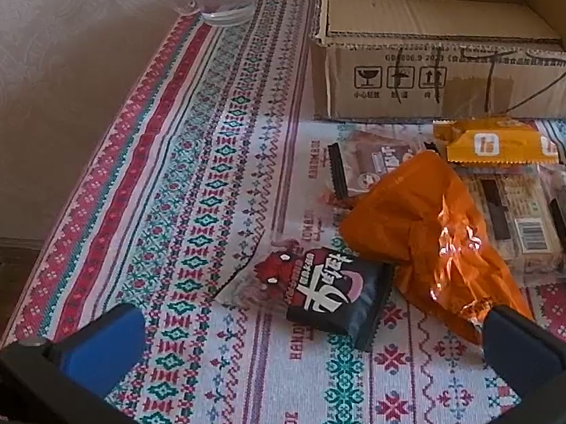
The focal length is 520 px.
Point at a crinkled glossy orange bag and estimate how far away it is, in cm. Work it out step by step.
Location: (418, 219)
Endpoints: (397, 284), (485, 227)
Span in pixels = √((485 - 397)² + (284 - 227)²) = 105 px
Physical span ≈ 5.8 cm
Depth = focal length × physical span / span in pixels = 520 × 5.8 / 105 = 28.7 cm
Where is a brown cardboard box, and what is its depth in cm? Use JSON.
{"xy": [500, 31], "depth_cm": 49.6}
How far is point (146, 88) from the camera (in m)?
0.45
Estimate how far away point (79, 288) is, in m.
0.29
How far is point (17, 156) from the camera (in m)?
0.78
